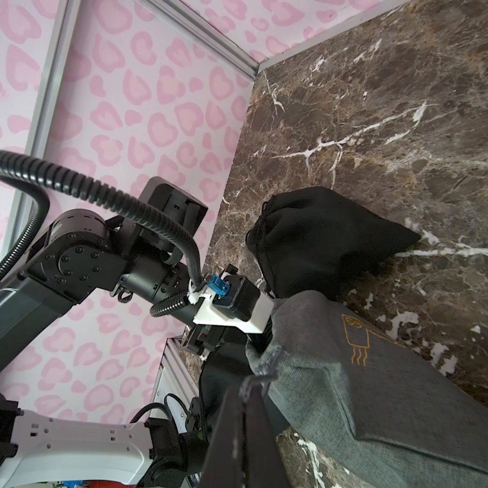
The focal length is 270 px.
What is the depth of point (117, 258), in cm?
26.8
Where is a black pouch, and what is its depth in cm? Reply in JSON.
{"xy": [317, 239], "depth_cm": 32.9}
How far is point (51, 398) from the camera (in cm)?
66.2
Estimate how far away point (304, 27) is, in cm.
54.0
